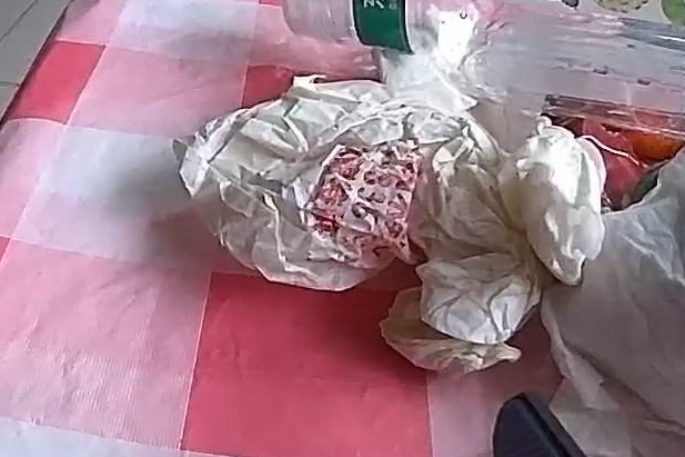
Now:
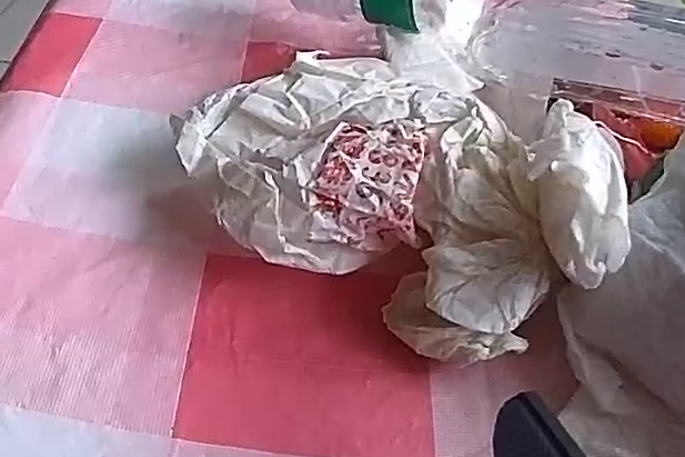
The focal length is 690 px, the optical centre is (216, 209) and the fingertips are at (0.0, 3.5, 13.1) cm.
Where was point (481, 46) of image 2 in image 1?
[473, 65]
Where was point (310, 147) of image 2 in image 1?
[308, 169]
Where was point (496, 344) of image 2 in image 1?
[489, 354]
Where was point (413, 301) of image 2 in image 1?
[409, 315]
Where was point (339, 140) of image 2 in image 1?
[335, 162]
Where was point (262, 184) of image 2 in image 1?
[262, 206]
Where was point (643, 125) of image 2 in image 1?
[634, 137]
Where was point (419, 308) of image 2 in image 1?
[415, 321]
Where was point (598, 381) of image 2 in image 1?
[583, 380]
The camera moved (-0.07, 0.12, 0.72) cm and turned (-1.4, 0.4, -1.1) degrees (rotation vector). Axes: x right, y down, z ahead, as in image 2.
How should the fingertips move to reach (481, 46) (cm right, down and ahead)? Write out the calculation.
Match in image 1: (473, 65)
Lens distortion: too large to triangulate
Depth by eye ≈ 20.5 cm
Right of the camera ≈ 8.5 cm
Down from the camera ≈ -5.2 cm
From the fingertips = (right, down, depth) − fingertips = (8.5, -5.2, 20.5) − (0.0, 3.5, 13.1) = (8.5, -8.7, 7.4) cm
Would the fingertips close on that exact spot? no
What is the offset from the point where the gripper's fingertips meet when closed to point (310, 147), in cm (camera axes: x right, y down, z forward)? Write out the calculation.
Match in image 1: (308, 169)
Lens distortion: small
Without the rotation = (308, 169) rotated by (1.4, -0.4, 1.1) degrees = (304, 154)
Parallax in y = 154 − 147 = 7 px, too small to triangulate
Depth by eye ≈ 16.2 cm
Right of the camera = (x − centre x) × depth / focal length = (310 − 216) × 16.2 / 690 = 2.2 cm
Down from the camera = (y − centre y) × depth / focal length = (147 − 209) × 16.2 / 690 = -1.5 cm
From the fingertips = (right, down, depth) − fingertips = (2.2, -1.5, 16.2) − (0.0, 3.5, 13.1) = (2.2, -5.0, 3.1) cm
Would the fingertips close on that exact spot? no
